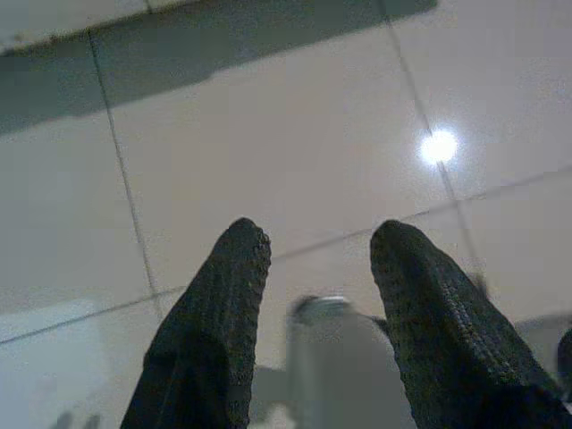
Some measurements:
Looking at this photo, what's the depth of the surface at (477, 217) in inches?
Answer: It's roughly 25.9 in from the lens.
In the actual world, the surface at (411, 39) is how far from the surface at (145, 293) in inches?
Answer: Around 27.1 in, point to point.
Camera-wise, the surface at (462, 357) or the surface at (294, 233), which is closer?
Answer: The surface at (462, 357) is closer.
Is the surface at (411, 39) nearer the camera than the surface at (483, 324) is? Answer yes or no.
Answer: No
